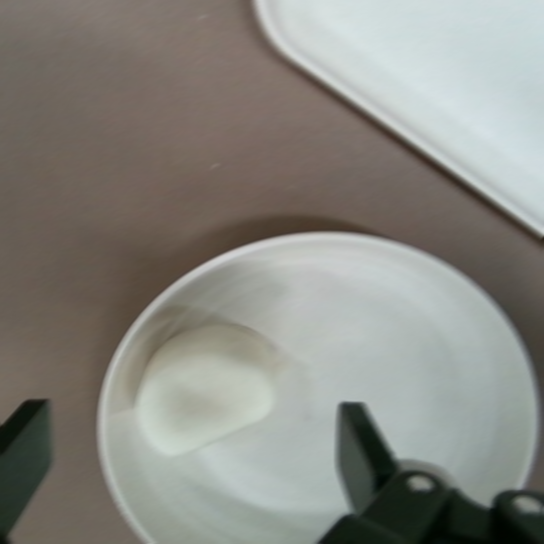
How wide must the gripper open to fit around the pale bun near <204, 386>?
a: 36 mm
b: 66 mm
b
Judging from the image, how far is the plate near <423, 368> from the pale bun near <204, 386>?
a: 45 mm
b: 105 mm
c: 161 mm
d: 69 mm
b
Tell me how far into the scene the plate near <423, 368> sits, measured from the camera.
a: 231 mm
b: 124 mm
a
